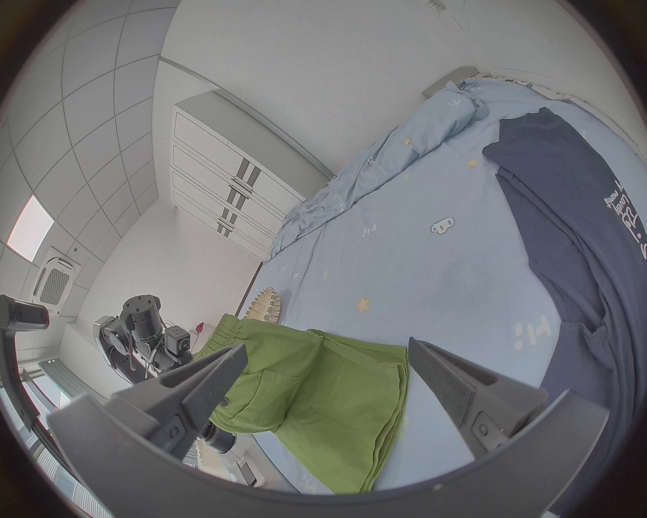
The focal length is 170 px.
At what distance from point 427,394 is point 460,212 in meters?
0.323

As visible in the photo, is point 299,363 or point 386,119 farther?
point 386,119

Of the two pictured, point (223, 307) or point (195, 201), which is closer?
point (195, 201)

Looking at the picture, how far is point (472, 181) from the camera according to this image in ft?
0.937

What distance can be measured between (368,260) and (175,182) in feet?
8.172

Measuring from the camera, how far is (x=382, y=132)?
125.0 centimetres

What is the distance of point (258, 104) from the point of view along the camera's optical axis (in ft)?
4.128

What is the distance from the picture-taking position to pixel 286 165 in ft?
4.817

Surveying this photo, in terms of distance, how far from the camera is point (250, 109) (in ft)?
4.263

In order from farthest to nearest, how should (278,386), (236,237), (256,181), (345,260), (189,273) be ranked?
1. (189,273)
2. (236,237)
3. (256,181)
4. (345,260)
5. (278,386)

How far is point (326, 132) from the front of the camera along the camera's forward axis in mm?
1395

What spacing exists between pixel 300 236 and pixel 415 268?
2.648 ft

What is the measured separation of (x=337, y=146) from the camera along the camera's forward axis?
1.489m

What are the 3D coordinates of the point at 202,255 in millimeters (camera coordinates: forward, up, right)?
(3041, 95, -2385)

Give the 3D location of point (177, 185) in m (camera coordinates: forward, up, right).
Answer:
(1.710, 0.933, -1.830)

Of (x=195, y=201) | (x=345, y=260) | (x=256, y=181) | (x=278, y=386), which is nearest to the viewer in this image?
(x=278, y=386)

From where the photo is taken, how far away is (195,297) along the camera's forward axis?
284.2 centimetres

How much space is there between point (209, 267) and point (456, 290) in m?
3.756

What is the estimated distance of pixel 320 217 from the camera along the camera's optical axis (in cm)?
88.3

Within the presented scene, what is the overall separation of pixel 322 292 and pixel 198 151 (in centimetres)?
177.7

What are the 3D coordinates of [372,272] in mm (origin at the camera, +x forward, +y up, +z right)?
(406, -29, 119)

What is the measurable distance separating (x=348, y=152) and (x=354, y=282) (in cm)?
153.8

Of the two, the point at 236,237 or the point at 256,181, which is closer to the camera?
the point at 256,181
